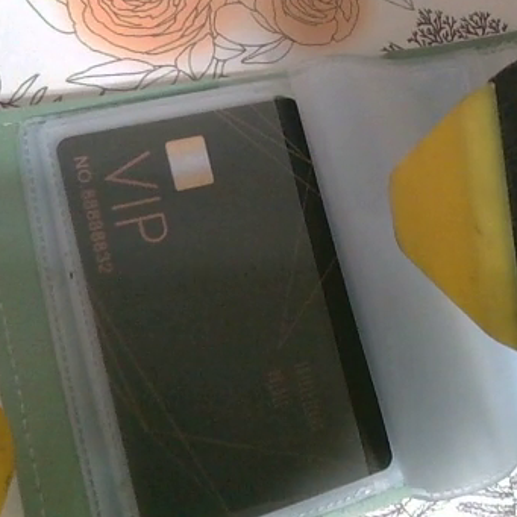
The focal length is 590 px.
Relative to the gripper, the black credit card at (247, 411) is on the left.
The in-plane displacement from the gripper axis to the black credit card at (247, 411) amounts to 0.011 m left and 0.021 m down.
